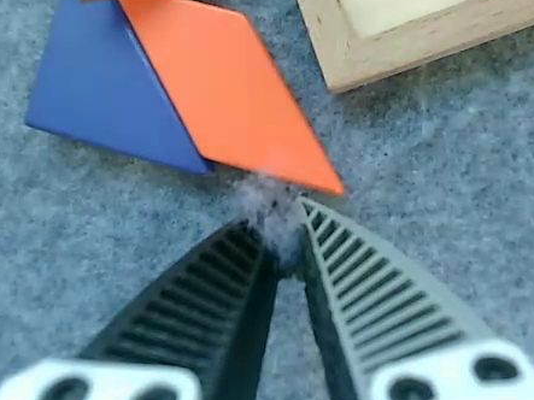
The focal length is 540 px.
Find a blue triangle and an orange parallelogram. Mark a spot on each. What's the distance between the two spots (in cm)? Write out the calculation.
Blue triangle: pixel (98, 95), depth ≈ 12.9 cm
Orange parallelogram: pixel (234, 103), depth ≈ 12.6 cm
Difference across the image ≈ 3.2 cm
Depth difference = 12.9 − 12.6 = 0.3 cm
Distance = √(difference across the image² + depth difference²) = √(3.2² + 0.3²) = 3.2 cm
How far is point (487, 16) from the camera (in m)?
0.123
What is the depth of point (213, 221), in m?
0.135
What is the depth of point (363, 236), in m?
0.106
